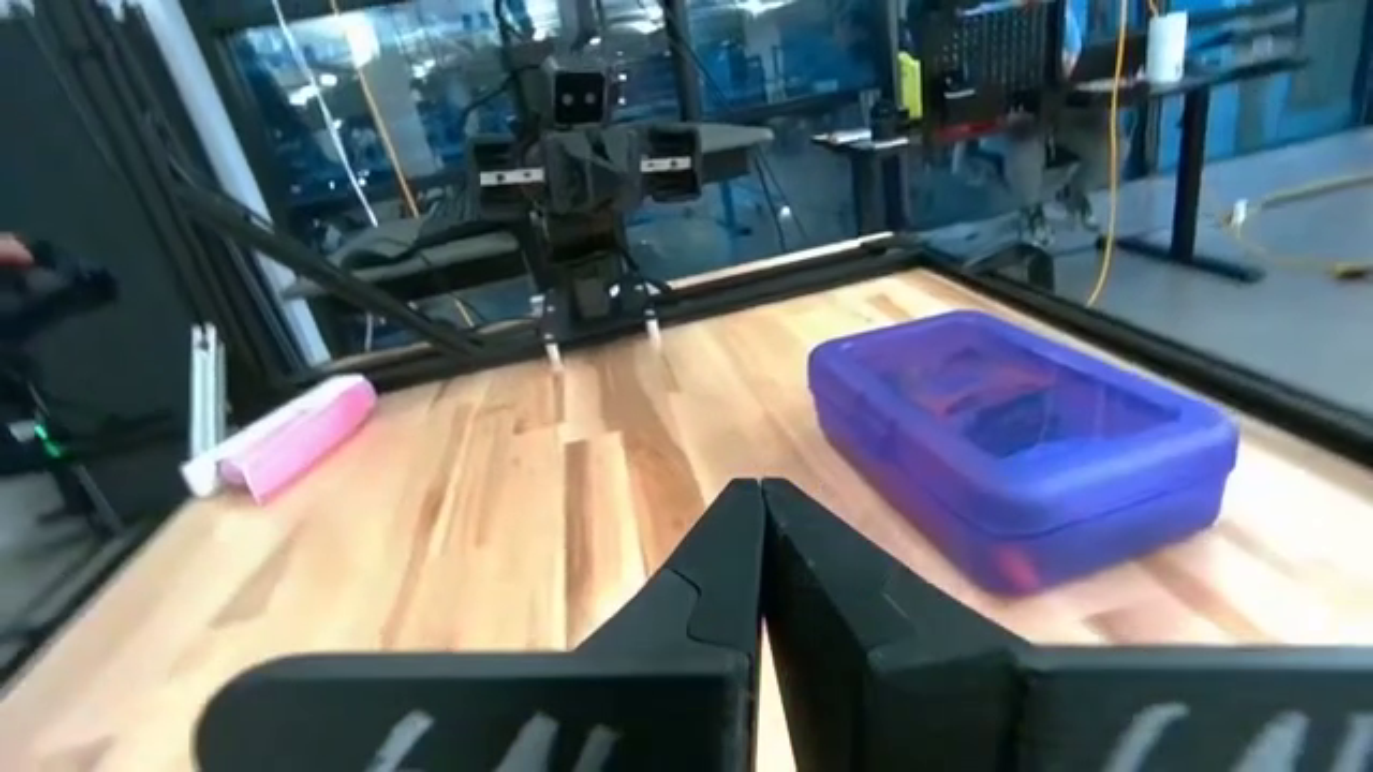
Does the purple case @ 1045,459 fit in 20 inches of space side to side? yes
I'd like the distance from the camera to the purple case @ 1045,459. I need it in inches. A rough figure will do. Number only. 12
